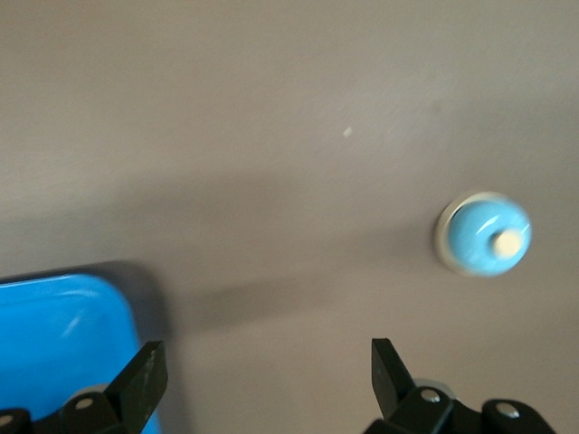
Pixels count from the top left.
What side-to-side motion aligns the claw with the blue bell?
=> 14.9 cm right
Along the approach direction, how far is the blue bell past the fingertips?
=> ~8.8 cm
